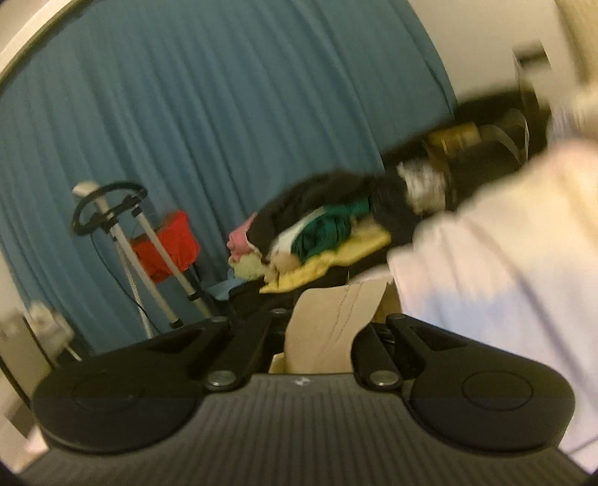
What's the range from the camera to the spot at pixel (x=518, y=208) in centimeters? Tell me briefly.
28.1 centimeters from the camera.
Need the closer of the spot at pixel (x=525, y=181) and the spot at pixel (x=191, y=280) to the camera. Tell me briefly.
Should be the spot at pixel (x=525, y=181).
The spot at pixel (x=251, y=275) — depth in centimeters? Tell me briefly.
About 110.3 centimeters.
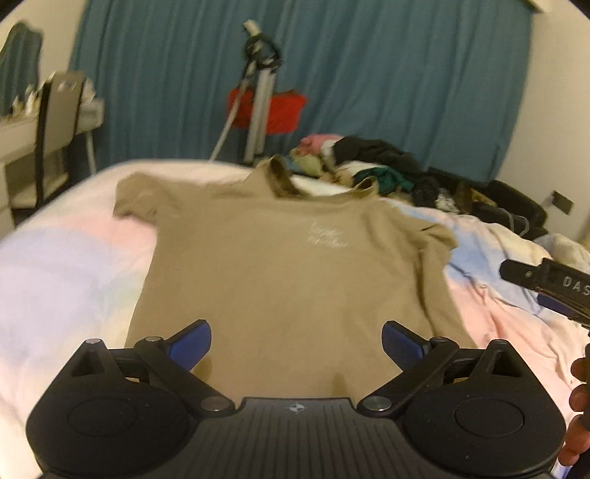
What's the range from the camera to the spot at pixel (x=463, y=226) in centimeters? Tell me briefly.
64.7 centimeters from the camera.
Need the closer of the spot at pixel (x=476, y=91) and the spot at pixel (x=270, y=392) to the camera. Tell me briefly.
Should be the spot at pixel (x=270, y=392).
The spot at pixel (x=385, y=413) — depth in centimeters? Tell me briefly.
About 5.5 centimeters.
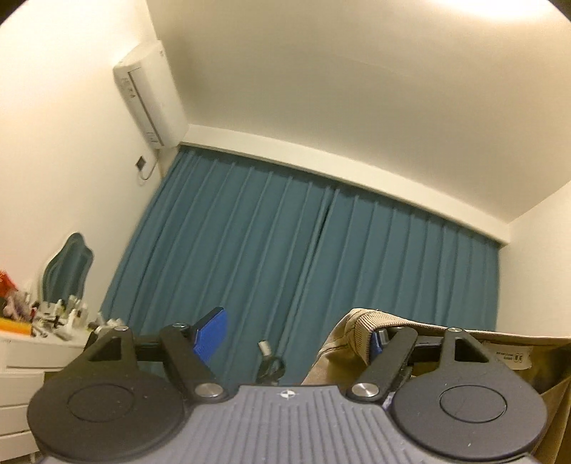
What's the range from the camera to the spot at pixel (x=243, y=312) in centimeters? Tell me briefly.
178.4 centimeters from the camera.
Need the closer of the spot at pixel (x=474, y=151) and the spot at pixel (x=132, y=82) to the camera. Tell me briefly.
Should be the spot at pixel (x=132, y=82).
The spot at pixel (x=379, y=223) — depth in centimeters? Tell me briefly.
About 197.9 centimeters.
